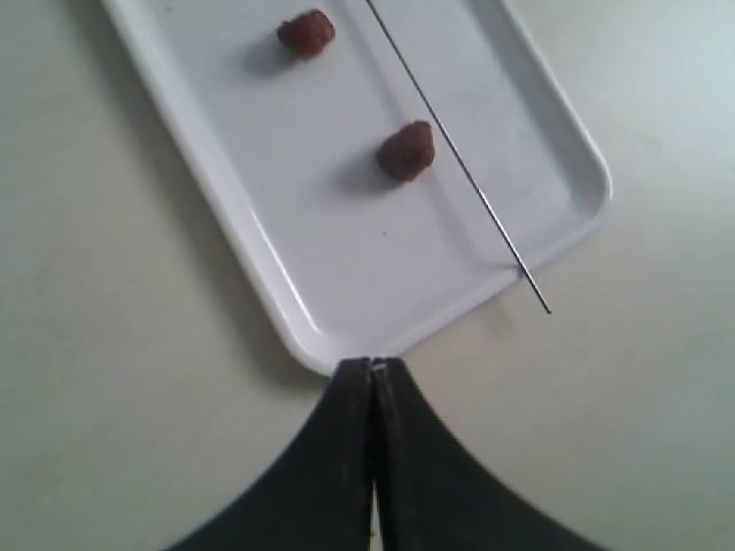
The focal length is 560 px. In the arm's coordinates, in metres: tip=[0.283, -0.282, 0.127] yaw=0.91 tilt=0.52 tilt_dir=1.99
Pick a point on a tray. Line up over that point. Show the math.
Tray: at (361, 263)
Where the gripper would land: (288, 350)
Offset right in the picture ≈ 0.035 m
Offset up in the picture ≈ 0.038 m
Picture right, in the arm's axes = (cos(yaw), sin(yaw)) = (cos(0.91), sin(0.91)) = (0.614, 0.790)
Picture up, in the arm's axes = (-sin(yaw), cos(yaw)) = (-0.790, 0.614)
Move = offset right · picture right + offset up · picture up = 0.035 · (0.614, 0.790) + 0.038 · (-0.790, 0.614) = (-0.009, 0.051) m
Target = tip + move = (0.283, -0.282) + (-0.009, 0.051) = (0.274, -0.231) m
Length of the move = √((-0.009)² + 0.051²) = 0.052 m
Lined up before moving (within 0.02 m)? 0.052 ≥ 0.02, so no
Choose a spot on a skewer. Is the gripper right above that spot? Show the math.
Skewer: at (384, 28)
Where the gripper would land: (288, 350)
Offset right in the picture ≈ 0.048 m
Offset up in the picture ≈ 0.161 m
Picture right, in the arm's axes = (cos(yaw), sin(yaw)) = (cos(0.91), sin(0.91)) = (0.614, 0.790)
Picture up, in the arm's axes = (-sin(yaw), cos(yaw)) = (-0.790, 0.614)
Move = offset right · picture right + offset up · picture up = 0.048 · (0.614, 0.790) + 0.161 · (-0.790, 0.614) = (-0.098, 0.137) m
Target = tip + move = (0.283, -0.282) + (-0.098, 0.137) = (0.185, -0.145) m
Length of the move = √((-0.098)² + 0.137²) = 0.168 m
Lined up (within 0.02 m)? 0.168 ≥ 0.02, so no
